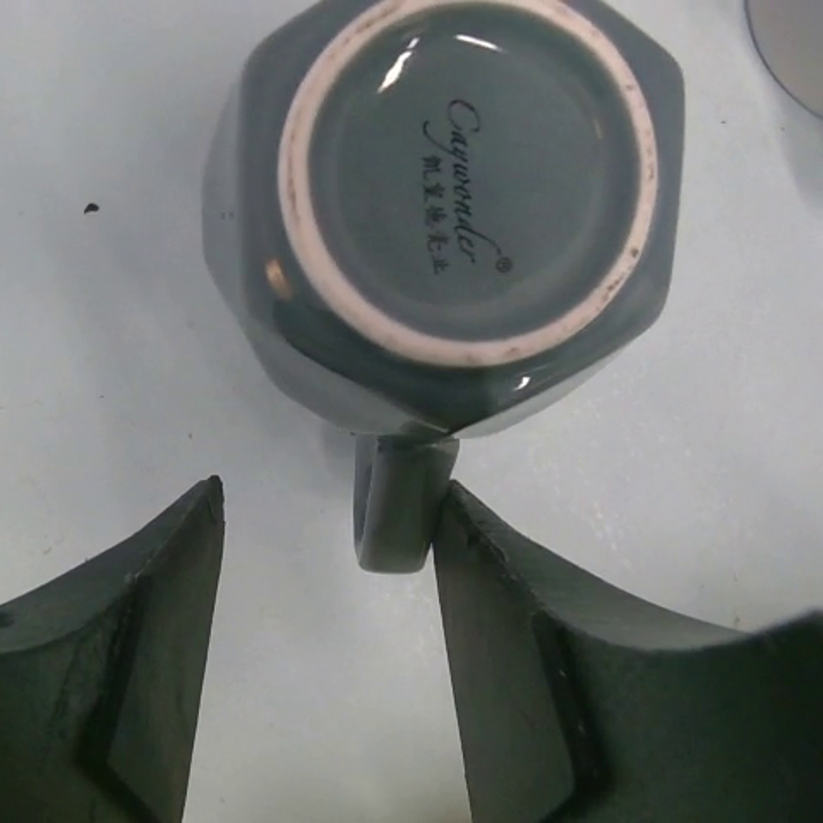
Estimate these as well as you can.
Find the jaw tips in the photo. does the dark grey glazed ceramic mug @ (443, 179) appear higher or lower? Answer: higher
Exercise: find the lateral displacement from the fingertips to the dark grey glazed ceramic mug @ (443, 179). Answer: 1.5 cm right
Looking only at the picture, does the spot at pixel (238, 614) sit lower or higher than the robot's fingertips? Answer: lower
